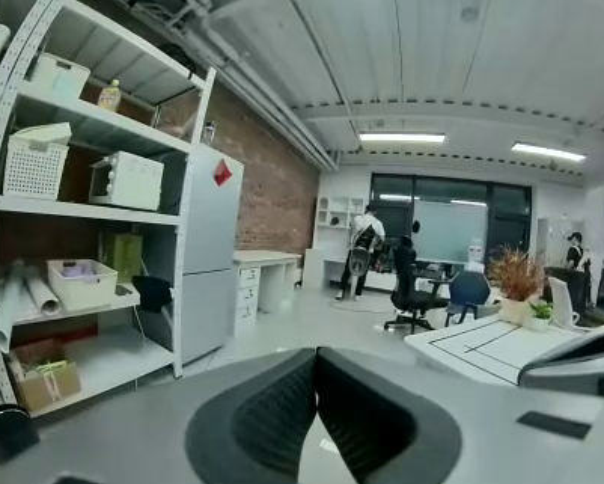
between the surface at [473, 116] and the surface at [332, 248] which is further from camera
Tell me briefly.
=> The surface at [332, 248] is farther.
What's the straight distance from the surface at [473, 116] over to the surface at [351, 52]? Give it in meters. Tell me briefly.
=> Straight line: 1.65 m.
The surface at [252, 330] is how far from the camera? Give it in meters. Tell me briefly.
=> The camera is 2.10 m from the surface at [252, 330].
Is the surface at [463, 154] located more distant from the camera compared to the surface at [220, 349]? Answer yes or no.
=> yes
